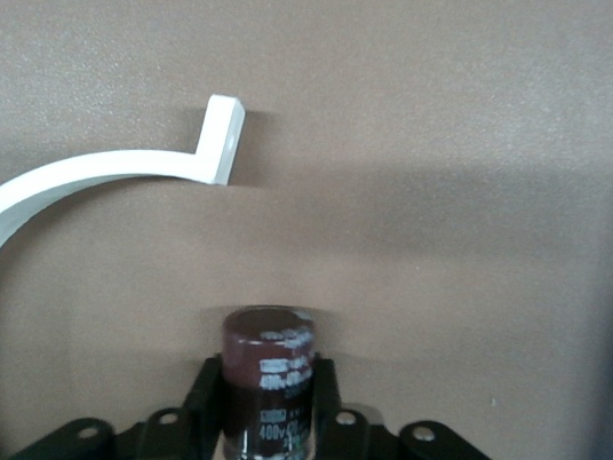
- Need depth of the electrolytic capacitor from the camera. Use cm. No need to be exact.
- 13 cm
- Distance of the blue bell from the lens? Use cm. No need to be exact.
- not in the image
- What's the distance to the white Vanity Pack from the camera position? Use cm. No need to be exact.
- no white Vanity Pack in view
